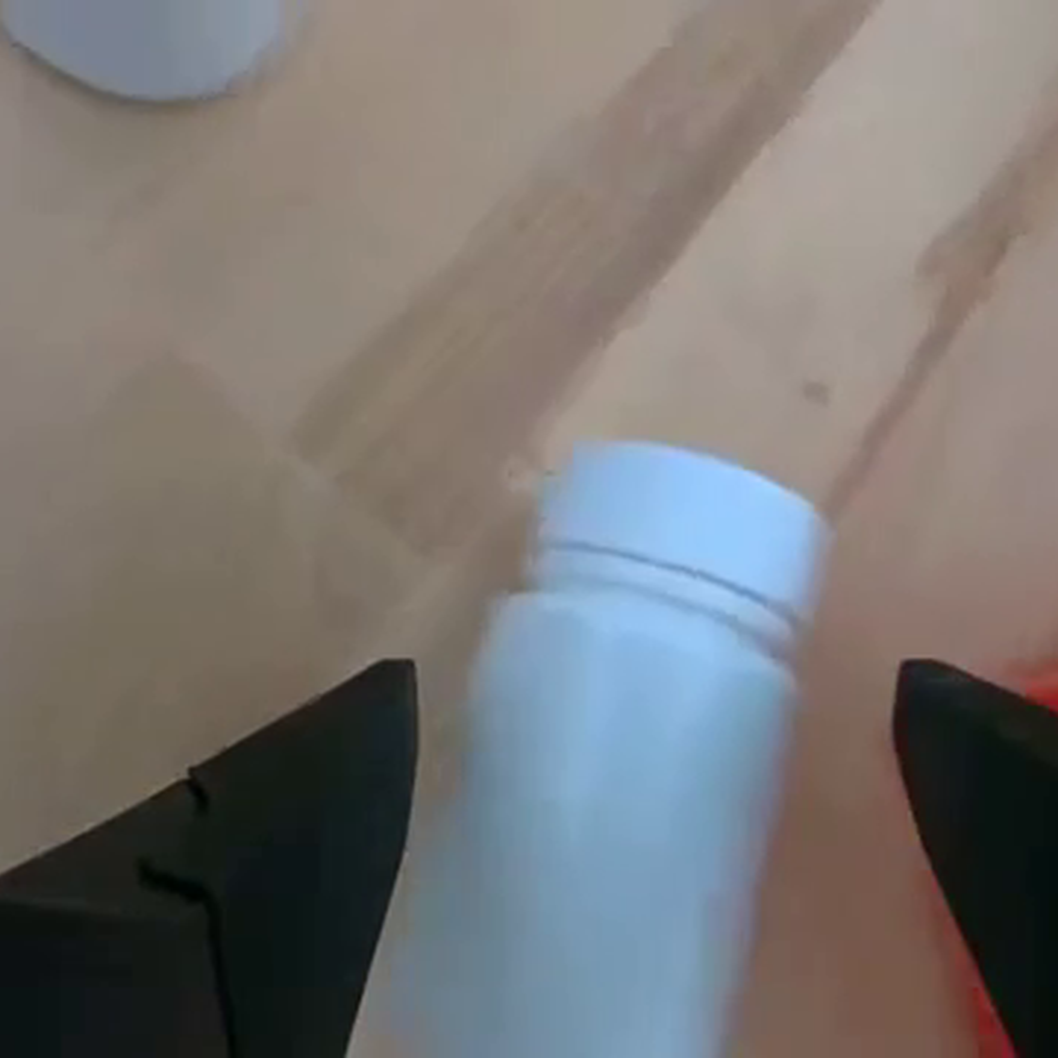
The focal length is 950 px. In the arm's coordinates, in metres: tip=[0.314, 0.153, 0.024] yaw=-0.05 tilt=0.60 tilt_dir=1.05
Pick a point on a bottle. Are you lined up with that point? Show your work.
Bottle: pixel (592, 856)
Where the gripper would land if it went straight down: (652, 697)
Gap right in the image ≈ -0.007 m
Gap up in the image ≈ -0.017 m
Image right, in the arm's axes = (cos(yaw), sin(yaw)) = (cos(-0.05), sin(-0.05)) = (0.999, -0.050)
Image up, in the arm's axes = (-sin(yaw), cos(yaw)) = (0.050, 0.999)
Move = gap right × image right + gap up × image up = -0.007 × (0.999, -0.050) + (-0.017) × (0.050, 0.999) = (-0.008, -0.017) m
Target = tip + move = (0.314, 0.153) + (-0.008, -0.017) = (0.306, 0.136) m
Length of the move = √((-0.008)² + (-0.017)²) = 0.019 m
Lined up (within 0.02 m)? 0.019 < 0.02, so yes
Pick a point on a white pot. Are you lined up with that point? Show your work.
White pot: pixel (154, 48)
Where the gripper would land if it went straight down: (652, 697)
Gap right in the image ≈ -0.063 m
Gap up in the image ≈ 0.089 m
Image right, in the arm's axes = (cos(yaw), sin(yaw)) = (cos(-0.05), sin(-0.05)) = (0.999, -0.050)
Image up, in the arm's axes = (-sin(yaw), cos(yaw)) = (0.050, 0.999)
Move = gap right × image right + gap up × image up = -0.063 × (0.999, -0.050) + 0.089 × (0.050, 0.999) = (-0.058, 0.092) m
Target = tip + move = (0.314, 0.153) + (-0.058, 0.092) = (0.256, 0.245) m
Length of the move = √((-0.058)² + 0.092²) = 0.109 m
Lined up (within 0.02 m)? 0.109 ≥ 0.02, so no
